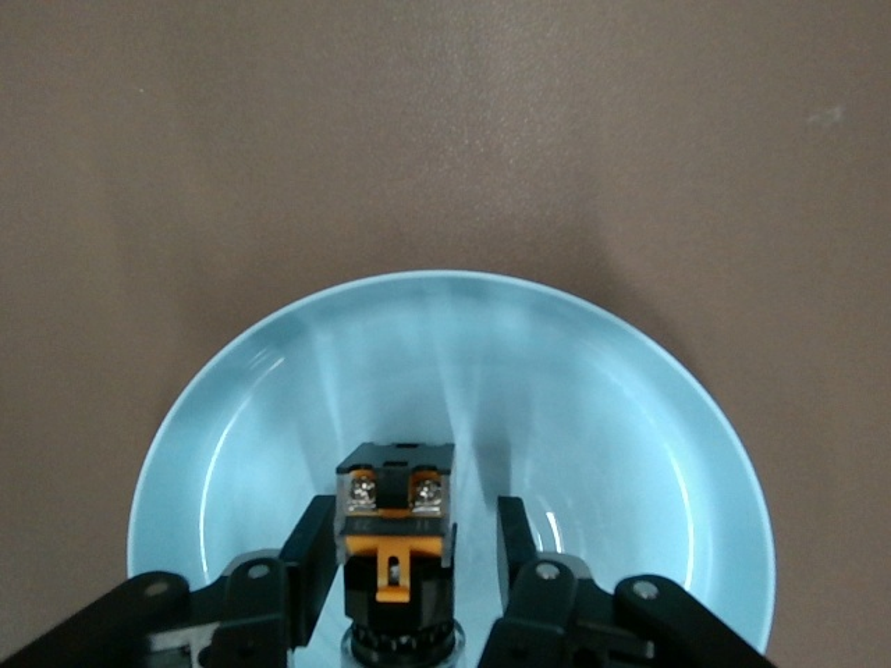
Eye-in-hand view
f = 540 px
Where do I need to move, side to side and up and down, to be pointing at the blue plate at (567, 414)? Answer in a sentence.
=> To center the blue plate on the tool axis, the gripper moves 4.5 cm right and 4.0 cm up.
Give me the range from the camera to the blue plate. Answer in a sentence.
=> In camera coordinates, the blue plate has a depth of 16.1 cm.
